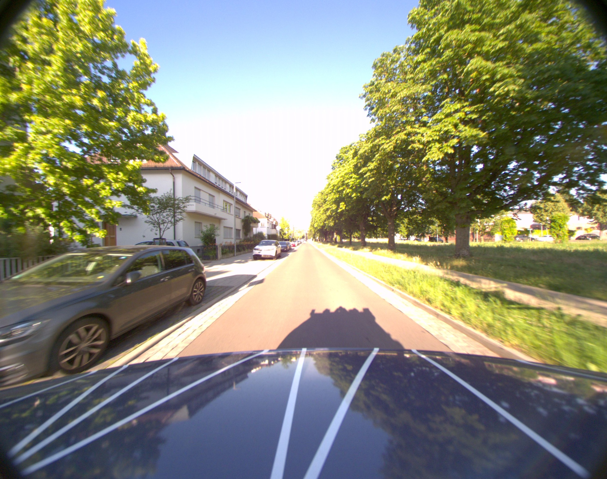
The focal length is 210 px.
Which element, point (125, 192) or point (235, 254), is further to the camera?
point (235, 254)

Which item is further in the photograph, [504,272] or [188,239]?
[188,239]

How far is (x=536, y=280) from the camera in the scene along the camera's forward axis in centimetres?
675

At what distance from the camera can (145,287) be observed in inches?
142

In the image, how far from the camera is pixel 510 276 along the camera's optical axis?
24.1ft

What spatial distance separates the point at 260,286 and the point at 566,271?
11576mm

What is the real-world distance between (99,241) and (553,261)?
20.3 m

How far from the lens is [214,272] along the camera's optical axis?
11.2 meters

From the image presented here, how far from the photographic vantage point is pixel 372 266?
37.3 ft

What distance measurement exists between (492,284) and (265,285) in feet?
25.4

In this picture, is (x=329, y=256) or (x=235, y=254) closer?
(x=235, y=254)

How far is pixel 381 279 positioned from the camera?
8309mm

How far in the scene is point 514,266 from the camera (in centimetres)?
944

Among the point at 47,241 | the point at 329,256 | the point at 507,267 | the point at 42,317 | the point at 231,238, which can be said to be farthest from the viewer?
the point at 231,238

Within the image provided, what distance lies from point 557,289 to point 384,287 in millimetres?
4303

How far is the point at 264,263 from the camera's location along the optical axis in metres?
15.4

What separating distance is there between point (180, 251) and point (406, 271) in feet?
43.3

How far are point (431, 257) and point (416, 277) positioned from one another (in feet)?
27.2

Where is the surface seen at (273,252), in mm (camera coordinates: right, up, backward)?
(-2477, -860, -16906)

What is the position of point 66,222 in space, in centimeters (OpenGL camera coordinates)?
(-774, 65, -693)

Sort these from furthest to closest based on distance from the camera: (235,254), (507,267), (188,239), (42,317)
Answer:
(235,254) > (188,239) > (507,267) > (42,317)

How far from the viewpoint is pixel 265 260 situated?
1783 centimetres

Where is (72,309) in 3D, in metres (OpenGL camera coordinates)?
(-2.80, -0.81, -2.57)
